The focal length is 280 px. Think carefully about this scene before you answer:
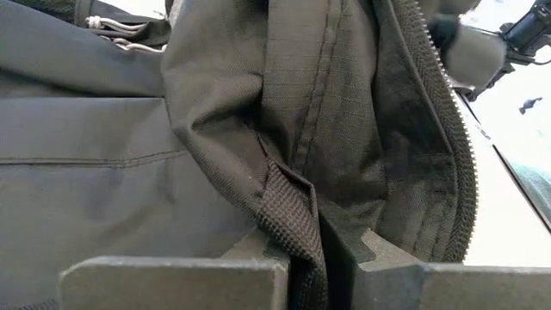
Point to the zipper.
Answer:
(461, 146)

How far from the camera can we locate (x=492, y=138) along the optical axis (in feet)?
1.491

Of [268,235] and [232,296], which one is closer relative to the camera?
[232,296]

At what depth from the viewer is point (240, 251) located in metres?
0.062

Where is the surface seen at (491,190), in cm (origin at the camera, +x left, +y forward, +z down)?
(-29.3, 37.9, 4.5)

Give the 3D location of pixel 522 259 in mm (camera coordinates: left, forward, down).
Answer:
(-287, 324, 120)

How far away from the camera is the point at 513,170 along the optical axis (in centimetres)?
41.1

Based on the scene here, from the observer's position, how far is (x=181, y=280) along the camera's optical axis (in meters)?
0.035

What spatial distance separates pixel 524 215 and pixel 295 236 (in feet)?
1.472

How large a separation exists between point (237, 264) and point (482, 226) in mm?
402

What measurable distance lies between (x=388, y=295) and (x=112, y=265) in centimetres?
4.1

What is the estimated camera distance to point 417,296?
0.037 meters

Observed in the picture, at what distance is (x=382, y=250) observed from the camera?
62 mm

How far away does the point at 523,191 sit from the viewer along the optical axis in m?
0.397

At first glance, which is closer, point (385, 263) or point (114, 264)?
point (114, 264)

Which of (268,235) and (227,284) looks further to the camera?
(268,235)

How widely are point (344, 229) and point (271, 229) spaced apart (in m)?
0.019

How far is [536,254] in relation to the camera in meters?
0.336
